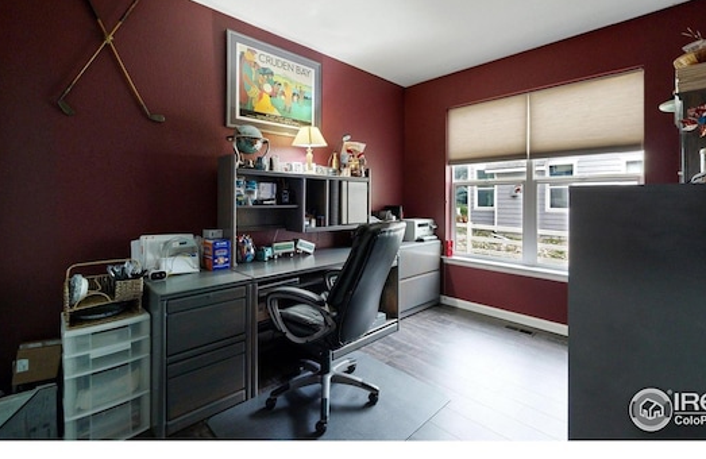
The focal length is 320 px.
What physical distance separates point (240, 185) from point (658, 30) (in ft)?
11.5

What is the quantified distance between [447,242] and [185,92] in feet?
9.97

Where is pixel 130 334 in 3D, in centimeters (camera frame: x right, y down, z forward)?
(-116, 55, 168)

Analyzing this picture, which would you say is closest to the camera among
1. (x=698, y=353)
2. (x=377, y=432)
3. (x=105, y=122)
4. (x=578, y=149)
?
(x=698, y=353)

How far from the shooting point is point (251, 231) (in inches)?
108

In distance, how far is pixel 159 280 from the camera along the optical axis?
6.41 ft

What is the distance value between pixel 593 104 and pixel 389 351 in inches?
113

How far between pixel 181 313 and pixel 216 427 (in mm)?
651

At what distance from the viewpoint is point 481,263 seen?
11.5ft

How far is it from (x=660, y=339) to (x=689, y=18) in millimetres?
3134

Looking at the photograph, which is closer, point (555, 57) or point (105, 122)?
point (105, 122)

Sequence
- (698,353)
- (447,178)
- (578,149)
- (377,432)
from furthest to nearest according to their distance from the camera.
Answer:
(447,178) > (578,149) > (377,432) > (698,353)

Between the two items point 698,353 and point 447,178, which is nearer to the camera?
point 698,353

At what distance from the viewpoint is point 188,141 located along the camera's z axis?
2442mm

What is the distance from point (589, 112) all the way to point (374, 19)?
2.10 meters

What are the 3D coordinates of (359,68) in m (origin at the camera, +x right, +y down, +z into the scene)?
(0.09, -1.83, 3.64)

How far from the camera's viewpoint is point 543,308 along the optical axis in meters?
3.04

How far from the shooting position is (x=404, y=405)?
74.7 inches

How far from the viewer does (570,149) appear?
2937 millimetres

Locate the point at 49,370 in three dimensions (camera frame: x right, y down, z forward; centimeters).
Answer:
(-162, 76, 174)

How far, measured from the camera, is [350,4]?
246cm

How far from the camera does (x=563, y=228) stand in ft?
10.1

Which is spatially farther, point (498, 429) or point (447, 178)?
point (447, 178)
